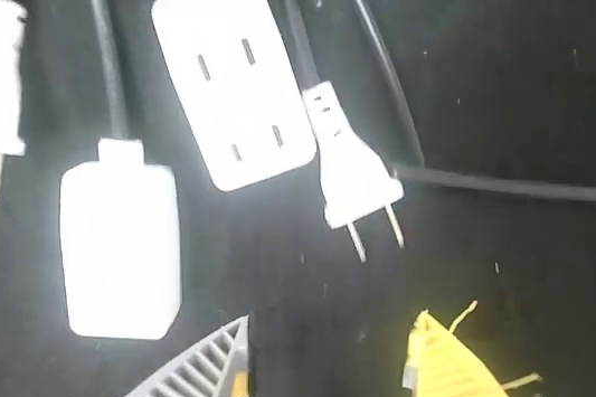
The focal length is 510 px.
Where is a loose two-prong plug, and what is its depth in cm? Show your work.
Position in the image: (352, 185)
Endpoints: (320, 176), (384, 165)
Span in pixels = sqrt((384 - 320)**2 + (176 - 165)**2) = 65 px
Real span ~ 1.9 cm
Distance from the camera = focal length * real span / span in pixels = 510 * 1.9 / 65 = 14.9 cm
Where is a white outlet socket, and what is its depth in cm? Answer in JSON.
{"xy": [233, 91], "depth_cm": 13.4}
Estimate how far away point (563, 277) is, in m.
0.17
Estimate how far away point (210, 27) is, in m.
0.13
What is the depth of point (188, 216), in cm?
15.8
